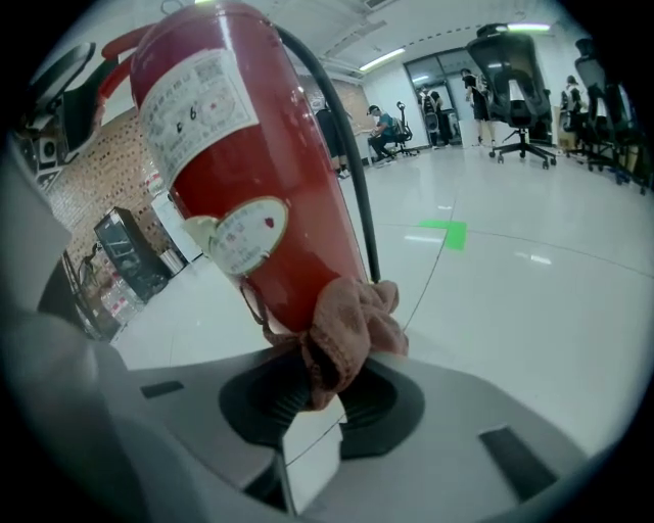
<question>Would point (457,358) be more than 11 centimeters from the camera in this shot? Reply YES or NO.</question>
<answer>YES</answer>
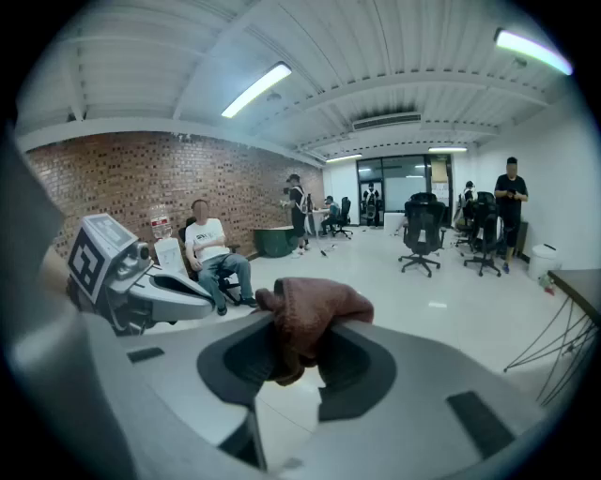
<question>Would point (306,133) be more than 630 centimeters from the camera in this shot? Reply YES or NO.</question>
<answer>NO</answer>
